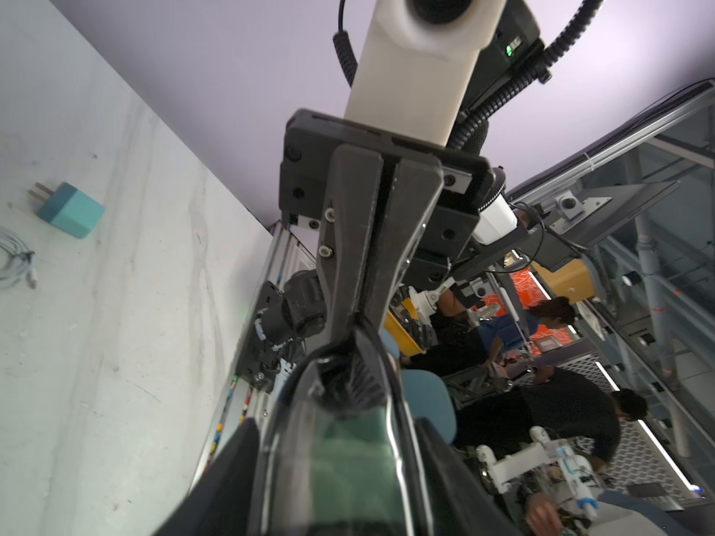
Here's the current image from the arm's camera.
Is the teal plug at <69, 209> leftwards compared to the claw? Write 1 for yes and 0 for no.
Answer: 1
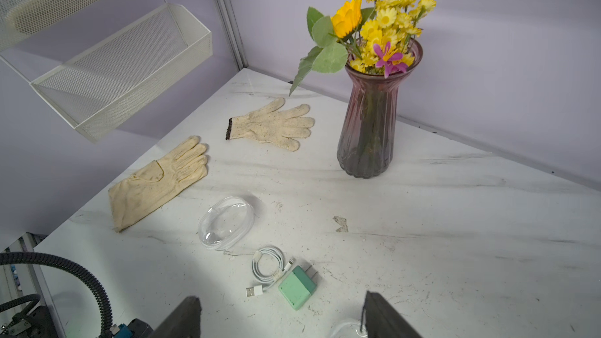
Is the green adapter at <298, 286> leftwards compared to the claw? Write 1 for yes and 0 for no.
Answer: 0
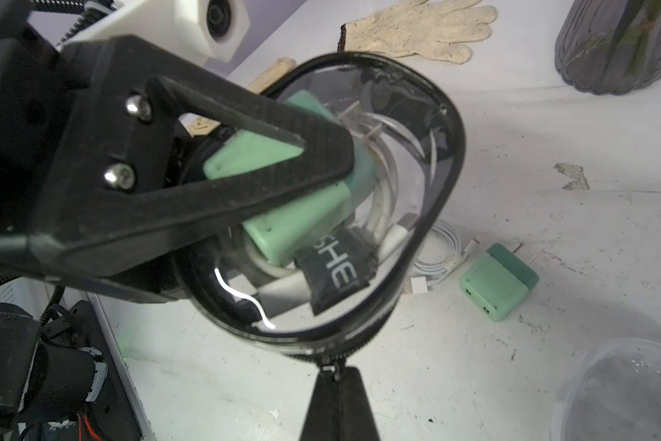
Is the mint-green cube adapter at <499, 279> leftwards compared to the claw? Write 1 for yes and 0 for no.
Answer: 0
